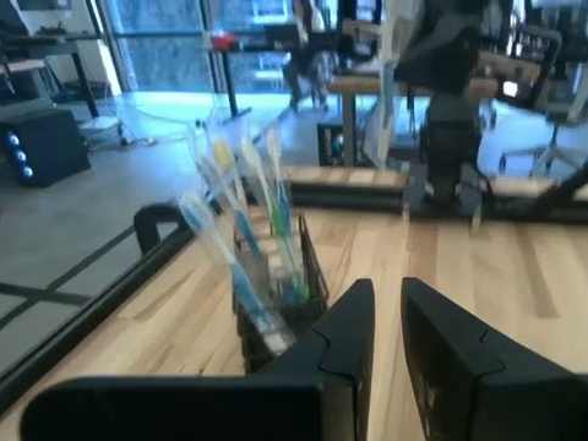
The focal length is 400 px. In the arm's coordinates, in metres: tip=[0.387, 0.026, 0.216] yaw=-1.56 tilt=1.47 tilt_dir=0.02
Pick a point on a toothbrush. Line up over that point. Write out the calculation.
Toothbrush: at (262, 316)
Spot straight below the gripper: below the image
Gap right in the image ~ -0.090 m
Gap up in the image ~ 0.170 m
Image right, in the arm's axes = (cos(yaw), sin(yaw)) = (cos(-1.56), sin(-1.56)) = (0.011, -1.000)
Image up, in the arm's axes = (-sin(yaw), cos(yaw)) = (1.000, 0.011)
Move = gap right * image right + gap up * image up = -0.090 * (0.011, -1.000) + 0.170 * (1.000, 0.011) = (0.169, 0.092) m
Goal = tip + move = (0.387, 0.026) + (0.169, 0.092) = (0.556, 0.118) m
Length of the move = sqrt(0.169**2 + 0.092**2) = 0.192 m
Lined up already (within 0.02 m)? 0.192 >= 0.02, so no
